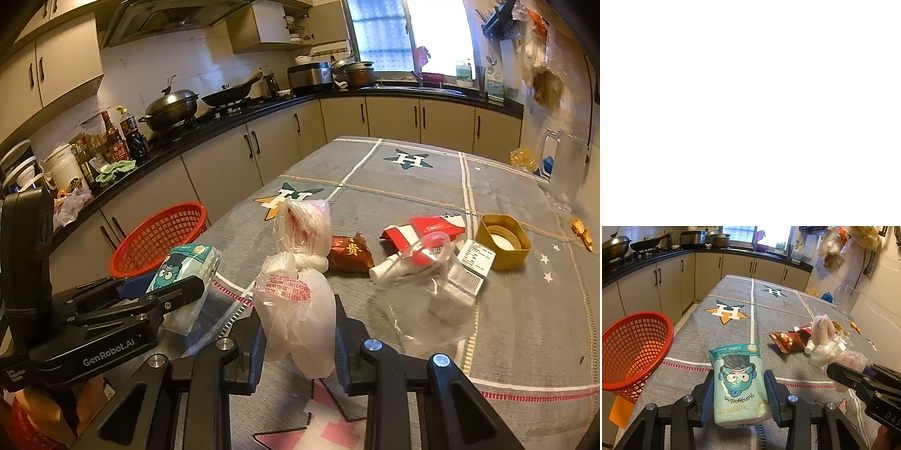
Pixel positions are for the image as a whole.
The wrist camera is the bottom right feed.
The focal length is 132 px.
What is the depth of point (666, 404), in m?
0.125
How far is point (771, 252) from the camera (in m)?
1.619
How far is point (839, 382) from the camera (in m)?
0.103
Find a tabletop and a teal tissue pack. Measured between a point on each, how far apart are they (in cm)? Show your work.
Tabletop: at (733, 293), depth ≈ 39.6 cm
Teal tissue pack: at (740, 385), depth ≈ 10.0 cm
Difference in the image plane ≈ 18.1 cm
Depth difference = 39.6 - 10.0 = 29.6 cm
Total distance = sqrt(difference in the image plane^2 + depth difference^2) = sqrt(18.1^2 + 29.6^2) = 34.7 cm
